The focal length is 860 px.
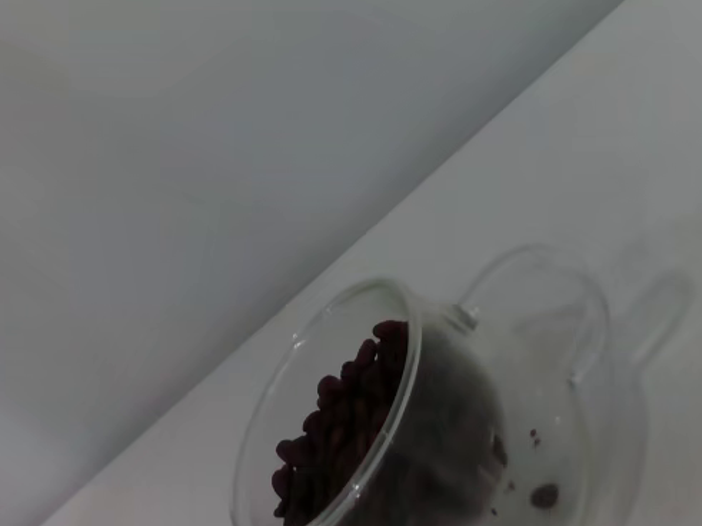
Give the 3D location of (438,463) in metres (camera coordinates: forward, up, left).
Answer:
(0.216, -0.050, -0.022)

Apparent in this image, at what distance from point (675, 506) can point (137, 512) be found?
0.374 meters

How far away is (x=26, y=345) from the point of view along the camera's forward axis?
0.554 meters

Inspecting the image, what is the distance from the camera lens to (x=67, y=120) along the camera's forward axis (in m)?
0.448

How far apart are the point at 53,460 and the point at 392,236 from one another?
34.7 centimetres

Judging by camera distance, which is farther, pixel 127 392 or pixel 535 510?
pixel 127 392

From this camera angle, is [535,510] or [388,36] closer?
[535,510]

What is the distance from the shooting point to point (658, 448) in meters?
0.230

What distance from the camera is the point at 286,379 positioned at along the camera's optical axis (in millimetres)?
269

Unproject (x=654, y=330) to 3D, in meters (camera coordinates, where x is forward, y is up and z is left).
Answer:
(0.254, -0.020, -0.088)

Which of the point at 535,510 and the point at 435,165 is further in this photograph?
the point at 435,165

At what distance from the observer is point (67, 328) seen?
21.43 inches

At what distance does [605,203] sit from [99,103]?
26.3 centimetres

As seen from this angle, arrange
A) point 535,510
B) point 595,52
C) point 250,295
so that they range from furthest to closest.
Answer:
point 250,295 > point 595,52 > point 535,510

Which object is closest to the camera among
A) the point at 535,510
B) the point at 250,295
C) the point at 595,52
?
the point at 535,510

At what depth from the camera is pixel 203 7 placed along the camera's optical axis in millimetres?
411

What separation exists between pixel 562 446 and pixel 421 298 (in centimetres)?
13.1

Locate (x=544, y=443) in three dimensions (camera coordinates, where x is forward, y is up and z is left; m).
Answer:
(0.255, -0.053, -0.057)

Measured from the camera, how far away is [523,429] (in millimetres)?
252

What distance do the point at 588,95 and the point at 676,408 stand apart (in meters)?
0.162

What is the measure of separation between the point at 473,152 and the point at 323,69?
8.6cm

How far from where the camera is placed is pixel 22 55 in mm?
426

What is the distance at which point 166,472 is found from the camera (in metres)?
0.512
